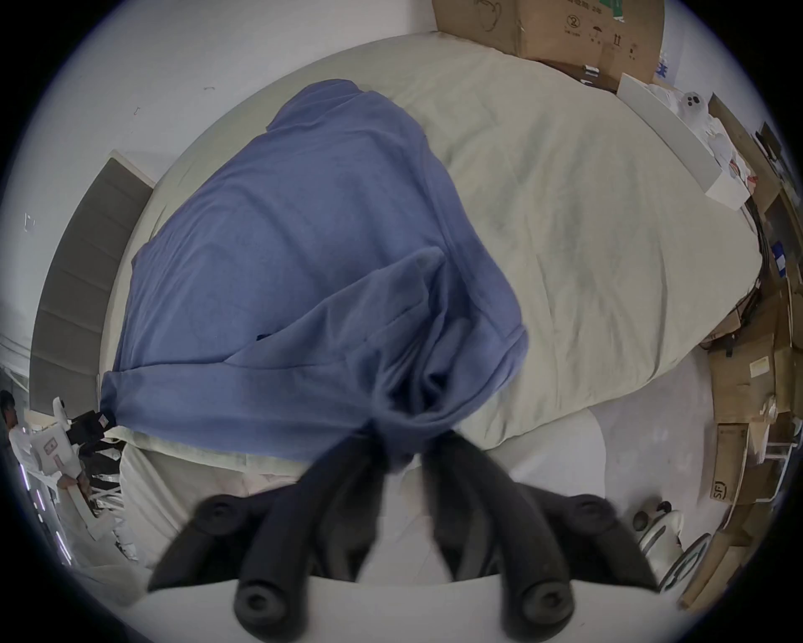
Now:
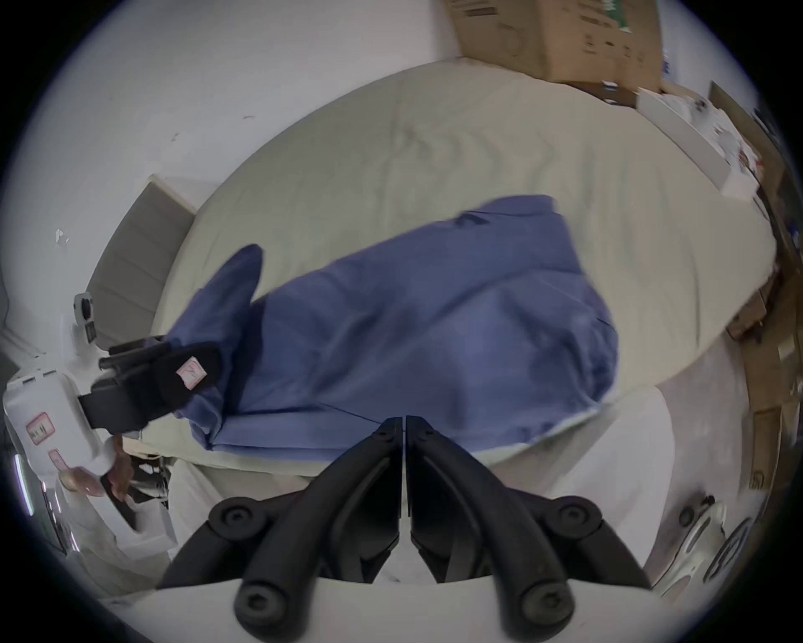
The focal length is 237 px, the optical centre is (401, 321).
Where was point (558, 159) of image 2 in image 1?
[498, 127]
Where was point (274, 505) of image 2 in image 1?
on the gripper
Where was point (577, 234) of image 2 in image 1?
[497, 211]
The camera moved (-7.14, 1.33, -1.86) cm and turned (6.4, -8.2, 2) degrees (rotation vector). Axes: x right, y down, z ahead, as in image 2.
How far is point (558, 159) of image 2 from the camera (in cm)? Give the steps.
In image 1: (498, 127)
Lens distortion: too large to triangulate
Estimated depth ≈ 20.2 cm
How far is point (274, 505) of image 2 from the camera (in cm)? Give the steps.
In image 1: it moves with the camera, so can't triangulate
Estimated depth ≈ 4.8 cm
